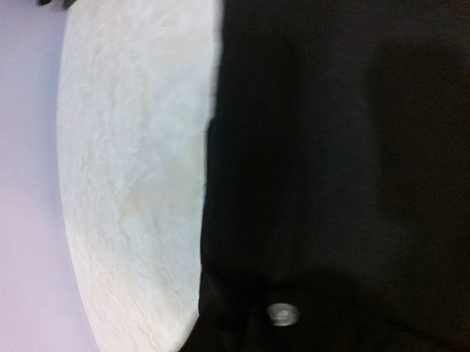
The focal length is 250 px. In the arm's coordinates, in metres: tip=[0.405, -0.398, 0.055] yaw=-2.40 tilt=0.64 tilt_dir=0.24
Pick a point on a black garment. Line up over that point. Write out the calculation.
Black garment: at (336, 216)
Going straight down, the gripper lands at: (284, 254)
Error right in the picture ≈ 0.030 m
Error up in the picture ≈ 0.033 m
Picture right, in the arm's axes = (cos(yaw), sin(yaw)) = (cos(-2.40), sin(-2.40)) = (-0.737, -0.675)
Picture up, in the arm's axes = (-sin(yaw), cos(yaw)) = (0.675, -0.737)
Move = error right × picture right + error up × picture up = 0.030 × (-0.737, -0.675) + 0.033 × (0.675, -0.737) = (0.000, -0.045) m
Goal = tip + move = (0.405, -0.398) + (0.000, -0.045) = (0.405, -0.443) m
Distance to move = √(0.000² + (-0.045)²) = 0.045 m
Lined up before moving (within 0.02 m)? 0.045 ≥ 0.02, so no
